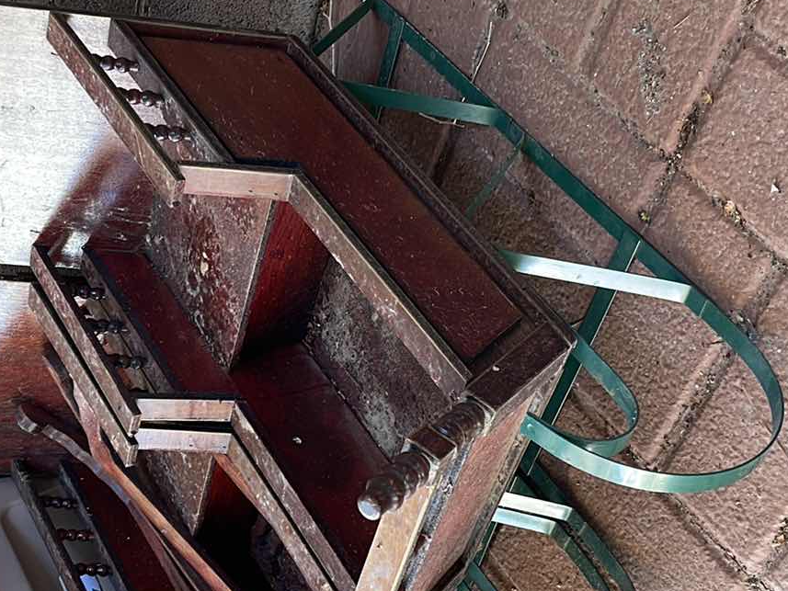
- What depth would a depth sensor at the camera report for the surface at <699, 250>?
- 965 millimetres
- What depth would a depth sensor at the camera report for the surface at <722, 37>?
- 927 millimetres
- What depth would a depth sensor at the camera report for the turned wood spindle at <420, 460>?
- 740 millimetres
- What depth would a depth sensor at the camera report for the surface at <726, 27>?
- 923 millimetres
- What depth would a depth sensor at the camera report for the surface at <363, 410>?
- 1006 millimetres
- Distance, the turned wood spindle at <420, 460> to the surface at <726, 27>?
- 444 millimetres
